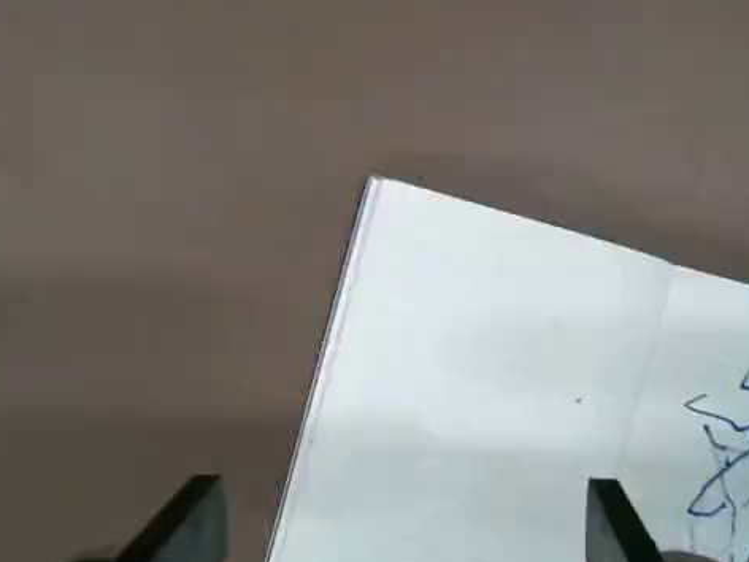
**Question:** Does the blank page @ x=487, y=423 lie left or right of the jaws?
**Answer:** right

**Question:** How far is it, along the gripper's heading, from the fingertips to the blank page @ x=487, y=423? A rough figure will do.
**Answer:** 12 centimetres

